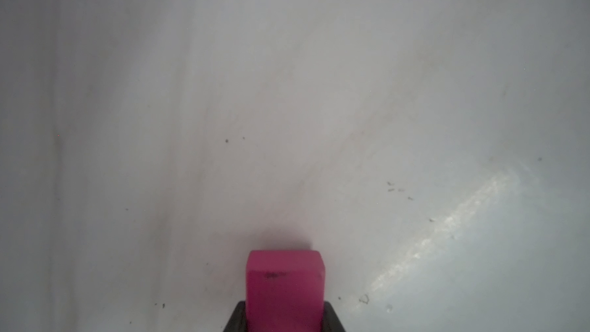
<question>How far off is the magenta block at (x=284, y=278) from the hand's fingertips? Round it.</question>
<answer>The gap is 0.03 metres.</answer>
